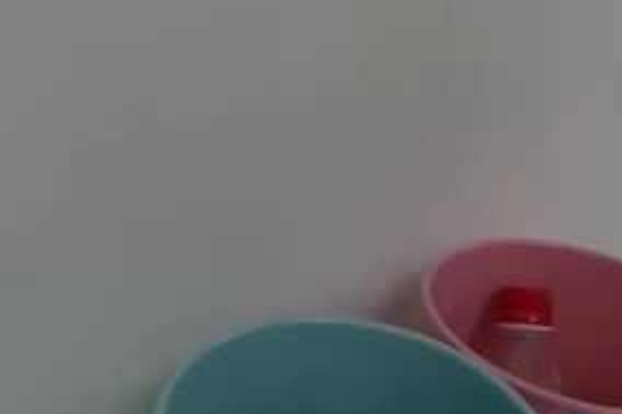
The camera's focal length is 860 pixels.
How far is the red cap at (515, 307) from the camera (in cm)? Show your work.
Real size ≈ 3.4 cm
Edge pixels: (491, 307), (553, 307)
Size in pixels = 553 − 491 = 62 px
Distance = focal length × real size / size in pixels = 860 × 3.4 / 62 = 47.2 cm
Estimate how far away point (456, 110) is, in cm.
47.3
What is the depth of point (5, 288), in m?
0.352
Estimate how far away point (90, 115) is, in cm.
34.3
